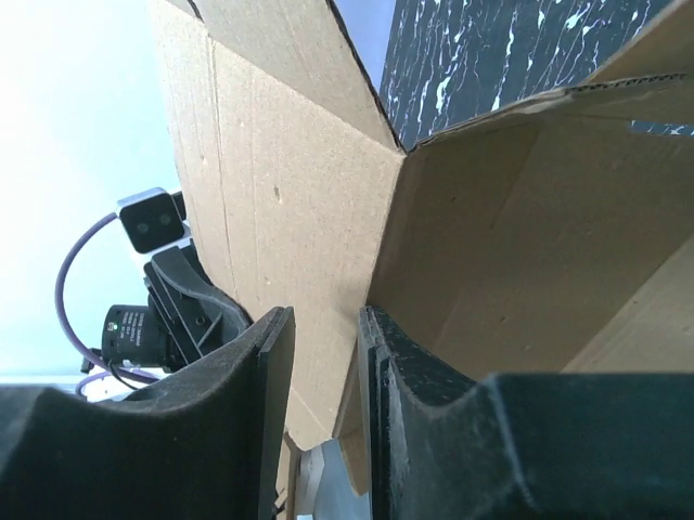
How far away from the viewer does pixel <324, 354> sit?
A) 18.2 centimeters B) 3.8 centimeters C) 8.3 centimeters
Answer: A)
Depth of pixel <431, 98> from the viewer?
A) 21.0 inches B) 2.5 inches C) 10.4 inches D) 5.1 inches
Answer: A)
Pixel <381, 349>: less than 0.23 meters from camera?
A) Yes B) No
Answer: A)
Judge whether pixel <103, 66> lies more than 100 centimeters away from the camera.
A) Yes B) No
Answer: B)
